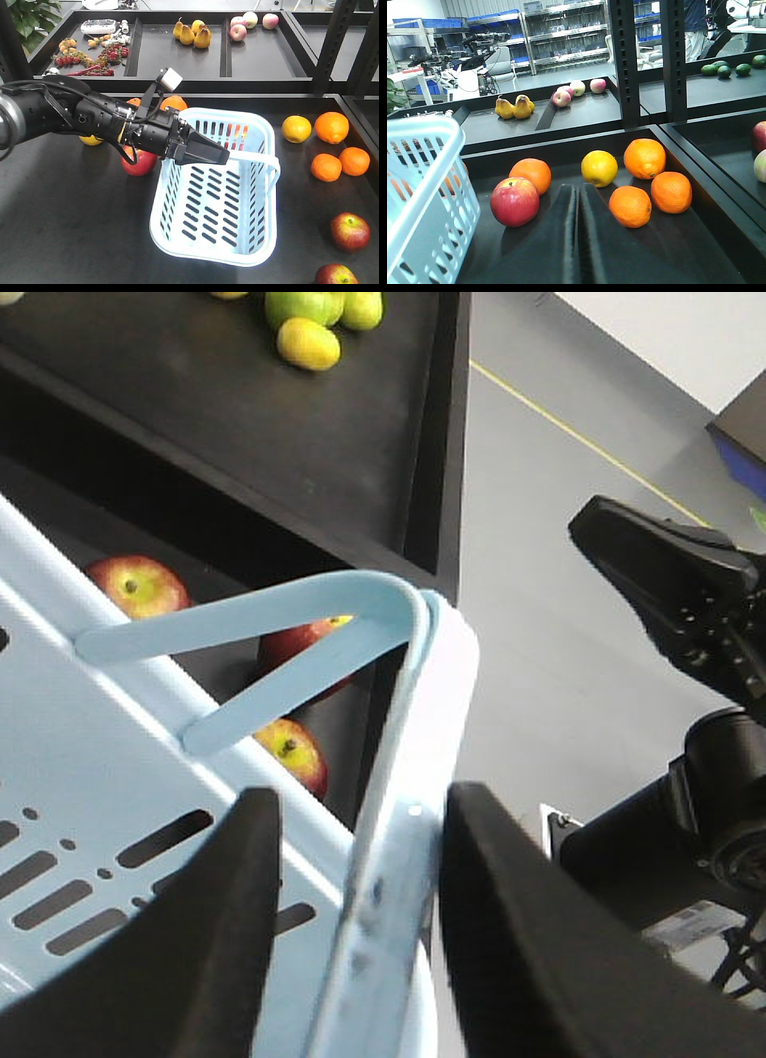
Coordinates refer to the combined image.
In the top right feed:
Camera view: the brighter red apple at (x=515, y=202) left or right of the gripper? Looks like left.
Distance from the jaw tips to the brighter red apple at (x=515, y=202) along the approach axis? It's 35.0cm.
